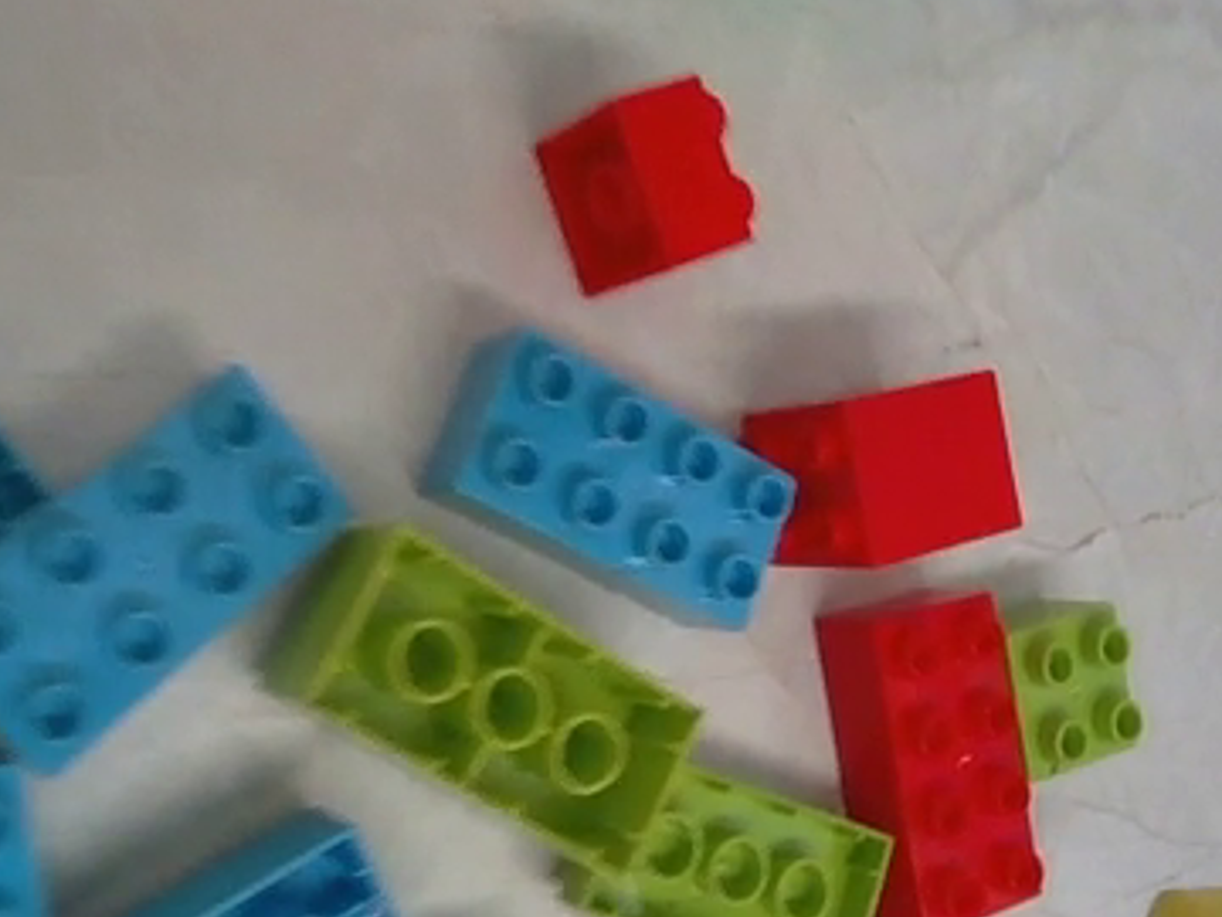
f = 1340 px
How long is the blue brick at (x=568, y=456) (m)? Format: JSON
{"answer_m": 0.066}
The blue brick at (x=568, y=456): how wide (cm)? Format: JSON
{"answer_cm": 3.3}
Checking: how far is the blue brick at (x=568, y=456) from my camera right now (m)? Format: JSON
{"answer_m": 0.233}
